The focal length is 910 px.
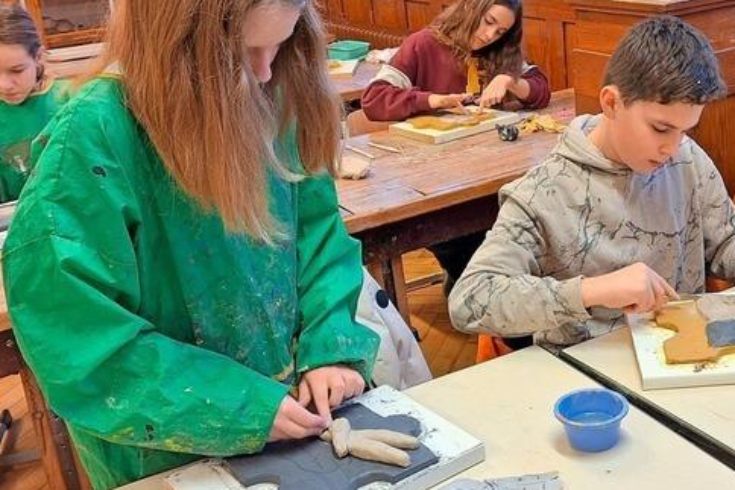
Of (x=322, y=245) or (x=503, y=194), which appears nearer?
(x=322, y=245)

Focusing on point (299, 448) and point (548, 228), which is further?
point (548, 228)

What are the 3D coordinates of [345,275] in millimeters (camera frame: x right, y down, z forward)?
(-33, 45, 1351)

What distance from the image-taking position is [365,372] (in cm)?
132

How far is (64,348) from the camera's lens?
3.39 ft

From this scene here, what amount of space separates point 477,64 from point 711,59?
4.78 ft

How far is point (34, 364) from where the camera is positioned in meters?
1.05

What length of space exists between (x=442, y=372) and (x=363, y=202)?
3.25 feet

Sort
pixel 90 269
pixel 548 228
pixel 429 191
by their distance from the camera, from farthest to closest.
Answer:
pixel 429 191
pixel 548 228
pixel 90 269

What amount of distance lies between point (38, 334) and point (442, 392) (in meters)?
0.60

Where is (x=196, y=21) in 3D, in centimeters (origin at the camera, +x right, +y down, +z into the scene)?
(-19, -25, 100)

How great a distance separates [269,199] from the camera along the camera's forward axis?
1207 millimetres

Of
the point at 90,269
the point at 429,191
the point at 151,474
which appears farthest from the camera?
the point at 429,191

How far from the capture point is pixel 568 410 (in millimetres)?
1210

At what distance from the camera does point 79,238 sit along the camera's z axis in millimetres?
1021

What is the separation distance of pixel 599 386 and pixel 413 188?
0.94m

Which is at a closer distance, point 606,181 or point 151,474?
point 151,474

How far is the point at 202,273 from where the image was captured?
3.78ft

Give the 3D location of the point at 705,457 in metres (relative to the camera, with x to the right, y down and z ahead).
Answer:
(0.42, 0.27, 1.13)

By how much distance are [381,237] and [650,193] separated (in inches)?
28.4

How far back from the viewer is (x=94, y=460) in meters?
1.22

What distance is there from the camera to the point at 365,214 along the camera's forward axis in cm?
203

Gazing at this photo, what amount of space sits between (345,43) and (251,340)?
136 inches
